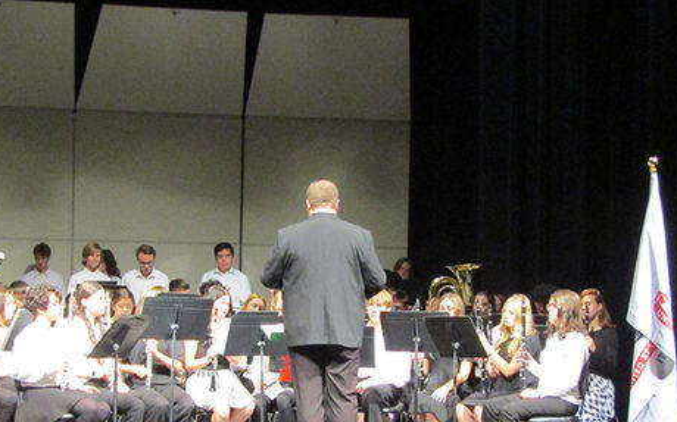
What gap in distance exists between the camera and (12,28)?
12731 mm

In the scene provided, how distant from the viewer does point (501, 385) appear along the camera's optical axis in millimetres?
7833

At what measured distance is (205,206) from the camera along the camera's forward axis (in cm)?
1383

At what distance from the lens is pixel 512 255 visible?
990 centimetres

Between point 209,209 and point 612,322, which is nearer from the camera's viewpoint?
point 612,322

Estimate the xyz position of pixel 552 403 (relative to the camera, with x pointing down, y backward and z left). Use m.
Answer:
(1.07, -7.02, -1.19)

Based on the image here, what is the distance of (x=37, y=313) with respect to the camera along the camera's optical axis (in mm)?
6986

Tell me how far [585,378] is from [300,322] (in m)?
1.74

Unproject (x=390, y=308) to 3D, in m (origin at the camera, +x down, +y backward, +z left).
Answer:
(0.64, -8.36, -0.34)

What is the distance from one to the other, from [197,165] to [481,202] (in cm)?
464

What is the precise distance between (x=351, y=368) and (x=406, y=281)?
500 cm

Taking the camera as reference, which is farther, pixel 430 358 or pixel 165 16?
pixel 165 16

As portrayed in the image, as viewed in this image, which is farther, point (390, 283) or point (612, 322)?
point (390, 283)

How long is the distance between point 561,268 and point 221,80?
534 centimetres

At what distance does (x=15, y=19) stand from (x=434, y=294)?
5.41 m

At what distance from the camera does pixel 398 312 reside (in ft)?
23.8

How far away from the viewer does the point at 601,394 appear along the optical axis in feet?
26.0

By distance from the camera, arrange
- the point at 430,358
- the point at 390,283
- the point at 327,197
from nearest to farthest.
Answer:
the point at 327,197, the point at 430,358, the point at 390,283

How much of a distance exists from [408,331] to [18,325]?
2.25 m

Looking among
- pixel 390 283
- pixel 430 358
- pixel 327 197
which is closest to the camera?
pixel 327 197

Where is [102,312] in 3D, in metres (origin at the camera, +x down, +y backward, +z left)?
(0.58, -7.23, 1.34)

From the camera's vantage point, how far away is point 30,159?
1349 centimetres

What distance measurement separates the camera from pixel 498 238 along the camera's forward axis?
9.96 m
